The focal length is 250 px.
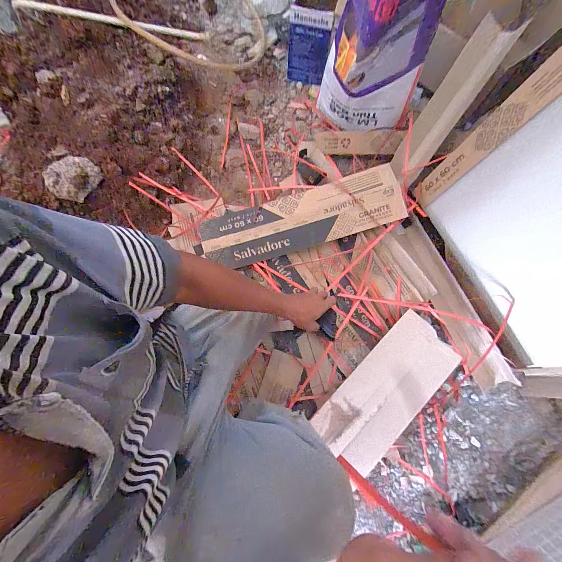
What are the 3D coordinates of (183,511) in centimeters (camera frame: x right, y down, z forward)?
(-11.6, 27.6, 30.1)

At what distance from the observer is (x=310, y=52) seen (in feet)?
3.068

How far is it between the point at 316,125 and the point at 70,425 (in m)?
1.058

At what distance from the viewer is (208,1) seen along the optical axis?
1.144 meters

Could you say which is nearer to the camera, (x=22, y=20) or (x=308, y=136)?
(x=308, y=136)

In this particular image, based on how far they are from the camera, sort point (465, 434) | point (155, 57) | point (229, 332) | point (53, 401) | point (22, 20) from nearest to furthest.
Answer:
1. point (53, 401)
2. point (229, 332)
3. point (465, 434)
4. point (155, 57)
5. point (22, 20)

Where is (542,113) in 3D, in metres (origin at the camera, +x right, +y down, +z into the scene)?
(0.539, -0.344, 0.518)

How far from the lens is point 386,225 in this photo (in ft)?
2.427

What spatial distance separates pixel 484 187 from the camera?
64.6 centimetres

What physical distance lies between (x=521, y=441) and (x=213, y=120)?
136.9 cm

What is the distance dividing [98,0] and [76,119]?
1.923 ft

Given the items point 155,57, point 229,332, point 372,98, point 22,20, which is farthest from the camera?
point 22,20

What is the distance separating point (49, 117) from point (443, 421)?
61.20 inches

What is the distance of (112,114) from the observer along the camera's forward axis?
79.2 cm

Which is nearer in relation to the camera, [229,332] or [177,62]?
[229,332]

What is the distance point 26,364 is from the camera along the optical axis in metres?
0.177

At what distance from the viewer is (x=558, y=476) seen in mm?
630

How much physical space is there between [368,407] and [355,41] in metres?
0.915

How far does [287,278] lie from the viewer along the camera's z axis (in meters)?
0.762

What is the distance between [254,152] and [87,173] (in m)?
0.524

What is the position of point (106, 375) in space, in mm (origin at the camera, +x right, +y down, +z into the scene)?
(-163, 88, 235)

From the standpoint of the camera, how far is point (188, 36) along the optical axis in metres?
1.041
